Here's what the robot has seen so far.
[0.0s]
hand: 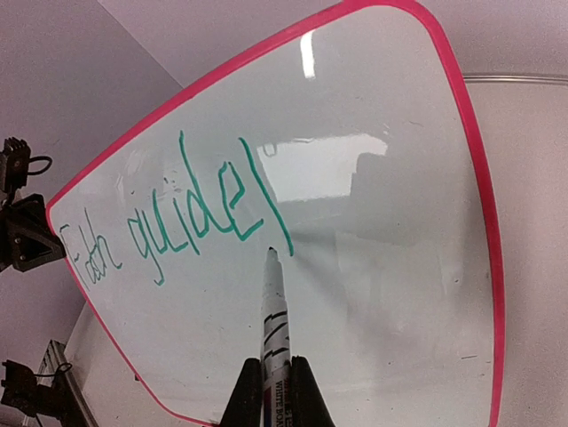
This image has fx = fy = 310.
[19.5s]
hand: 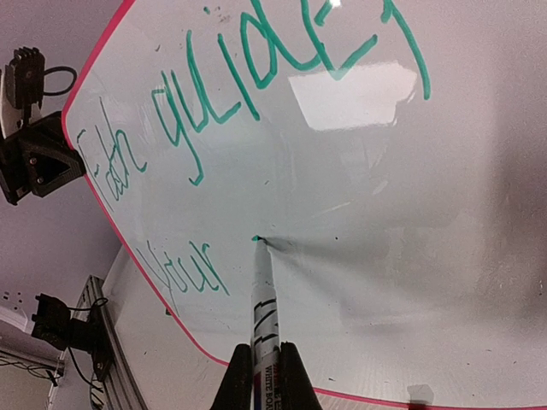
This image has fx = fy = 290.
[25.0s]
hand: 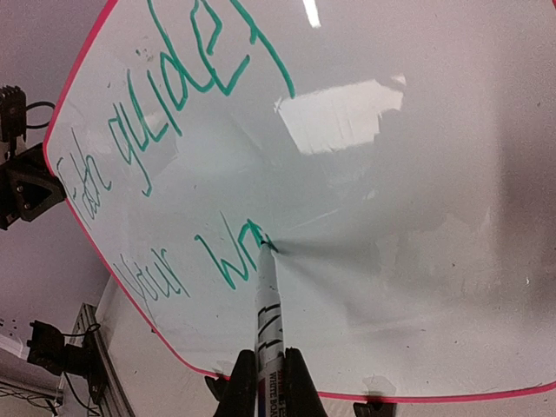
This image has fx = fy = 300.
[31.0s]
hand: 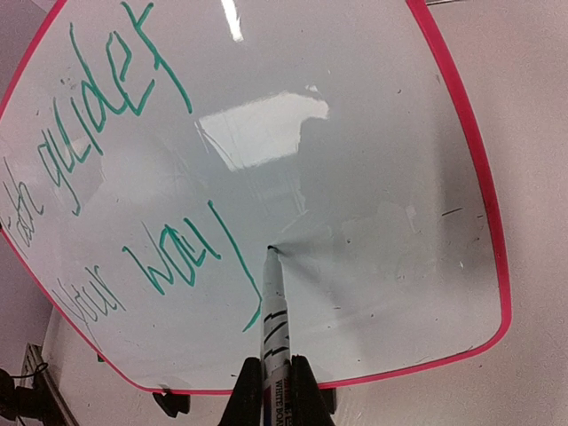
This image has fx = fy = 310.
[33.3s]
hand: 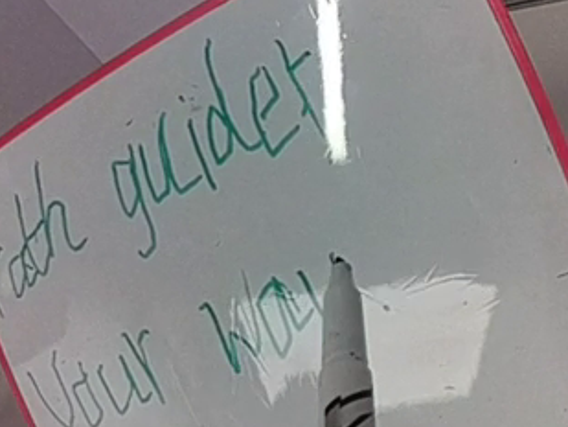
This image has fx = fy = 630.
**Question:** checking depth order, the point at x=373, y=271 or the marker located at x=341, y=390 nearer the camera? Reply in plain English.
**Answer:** The marker located at x=341, y=390 sits closer.

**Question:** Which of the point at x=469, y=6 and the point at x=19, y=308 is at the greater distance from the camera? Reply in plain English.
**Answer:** I'd go with the point at x=19, y=308.

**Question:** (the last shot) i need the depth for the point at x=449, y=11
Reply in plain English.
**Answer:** Roughly 24.7 centimeters.

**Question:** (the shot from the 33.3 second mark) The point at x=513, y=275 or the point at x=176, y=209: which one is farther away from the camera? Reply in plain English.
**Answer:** I think the point at x=176, y=209.

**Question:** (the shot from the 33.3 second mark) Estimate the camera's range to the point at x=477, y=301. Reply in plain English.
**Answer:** It's roughly 25.8 centimeters from the lens.

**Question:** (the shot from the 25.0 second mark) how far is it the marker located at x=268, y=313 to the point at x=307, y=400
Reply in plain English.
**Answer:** I get 4.3 centimeters.

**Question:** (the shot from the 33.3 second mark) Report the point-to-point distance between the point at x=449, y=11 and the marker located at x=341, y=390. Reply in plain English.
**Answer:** ~19.0 centimeters

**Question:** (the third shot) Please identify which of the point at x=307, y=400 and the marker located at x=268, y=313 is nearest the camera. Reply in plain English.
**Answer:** Looks like the point at x=307, y=400.

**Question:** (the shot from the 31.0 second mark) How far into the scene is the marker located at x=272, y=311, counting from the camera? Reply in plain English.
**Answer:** The marker located at x=272, y=311 sits about 10.7 centimeters away.

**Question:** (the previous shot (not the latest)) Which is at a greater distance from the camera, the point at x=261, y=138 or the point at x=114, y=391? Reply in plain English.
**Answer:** The point at x=114, y=391, I'd say.

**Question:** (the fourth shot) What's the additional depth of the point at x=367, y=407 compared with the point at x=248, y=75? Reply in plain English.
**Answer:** 7.6 centimeters, approximately.

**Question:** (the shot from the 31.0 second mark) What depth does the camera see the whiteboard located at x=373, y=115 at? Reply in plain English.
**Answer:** 10.4 centimeters.

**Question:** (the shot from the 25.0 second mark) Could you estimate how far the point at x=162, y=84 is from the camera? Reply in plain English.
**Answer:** Roughly 12.8 centimeters from the viewpoint.

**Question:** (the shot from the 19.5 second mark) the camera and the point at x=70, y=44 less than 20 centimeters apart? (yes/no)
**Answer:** no

